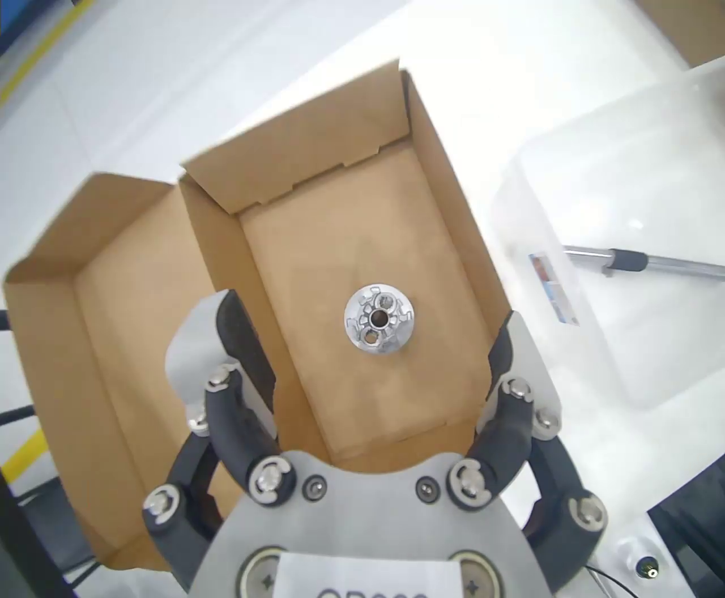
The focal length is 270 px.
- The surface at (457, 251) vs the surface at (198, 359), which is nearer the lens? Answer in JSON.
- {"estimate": "surface at (198, 359)"}
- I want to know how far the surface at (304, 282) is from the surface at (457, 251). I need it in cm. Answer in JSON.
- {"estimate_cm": 16.2}
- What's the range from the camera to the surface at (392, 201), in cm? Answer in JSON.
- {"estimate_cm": 27.9}
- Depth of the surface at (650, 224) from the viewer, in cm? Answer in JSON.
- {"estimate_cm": 24.6}
